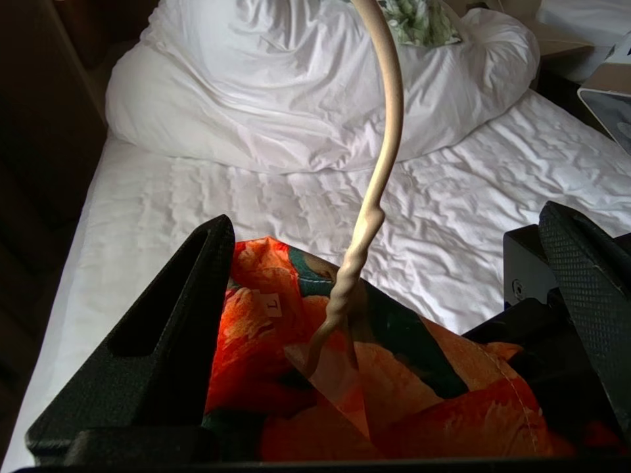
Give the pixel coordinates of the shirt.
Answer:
[401,387]

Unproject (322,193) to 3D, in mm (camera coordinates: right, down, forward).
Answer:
(15, -90, 891)

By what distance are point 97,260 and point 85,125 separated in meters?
1.17

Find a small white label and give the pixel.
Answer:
(271, 304)

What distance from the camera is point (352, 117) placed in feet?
2.89

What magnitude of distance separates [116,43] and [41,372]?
1259 millimetres

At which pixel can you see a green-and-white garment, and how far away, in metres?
[420, 20], 0.858 metres

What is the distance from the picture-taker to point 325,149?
0.91 meters

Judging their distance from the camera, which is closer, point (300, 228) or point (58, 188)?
point (300, 228)

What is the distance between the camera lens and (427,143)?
91.6cm

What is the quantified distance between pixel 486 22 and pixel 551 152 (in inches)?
21.10

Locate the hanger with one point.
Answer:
[355,263]

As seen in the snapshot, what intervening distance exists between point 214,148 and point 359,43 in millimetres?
399

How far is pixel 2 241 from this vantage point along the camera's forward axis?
162.6 centimetres

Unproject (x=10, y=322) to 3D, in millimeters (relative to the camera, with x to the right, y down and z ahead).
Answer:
(-932, 266, 1370)

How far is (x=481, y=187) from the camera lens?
80.9 centimetres

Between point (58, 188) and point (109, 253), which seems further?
point (58, 188)

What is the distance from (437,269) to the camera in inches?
26.59

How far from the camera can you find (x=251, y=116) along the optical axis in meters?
0.94

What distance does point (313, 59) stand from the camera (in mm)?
865

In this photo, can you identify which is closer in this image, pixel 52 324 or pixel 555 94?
pixel 52 324
